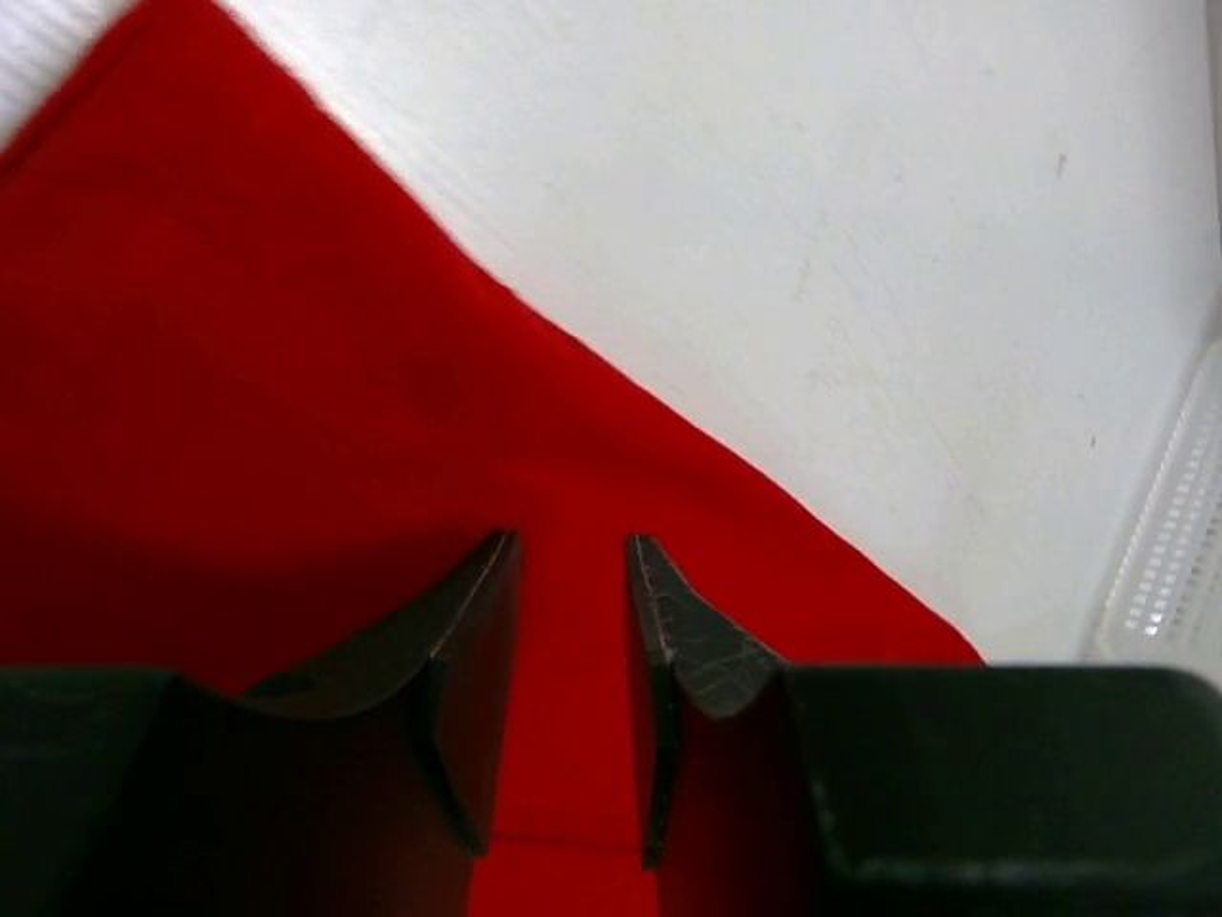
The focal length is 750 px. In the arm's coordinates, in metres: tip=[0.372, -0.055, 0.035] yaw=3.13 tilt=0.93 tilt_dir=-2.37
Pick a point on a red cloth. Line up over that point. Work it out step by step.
Red cloth: pixel (230, 383)
Going straight down, the gripper lands at: (515, 526)
Error right in the image ≈ -0.053 m
Error up in the image ≈ 0.037 m
Image right, in the arm's axes = (cos(yaw), sin(yaw)) = (cos(3.13), sin(3.13)) = (-1.000, 0.012)
Image up, in the arm's axes = (-sin(yaw), cos(yaw)) = (-0.012, -1.000)
Move = error right · image right + error up · image up = -0.053 · (-1.000, 0.012) + 0.037 · (-0.012, -1.000) = (0.053, -0.038) m
New position = tip + move = (0.372, -0.055) + (0.053, -0.038) = (0.425, -0.093) m
Length of the move = √(0.053² + (-0.038)²) = 0.065 m
Already lined up (within 0.02 m)? 0.065 ≥ 0.02, so no
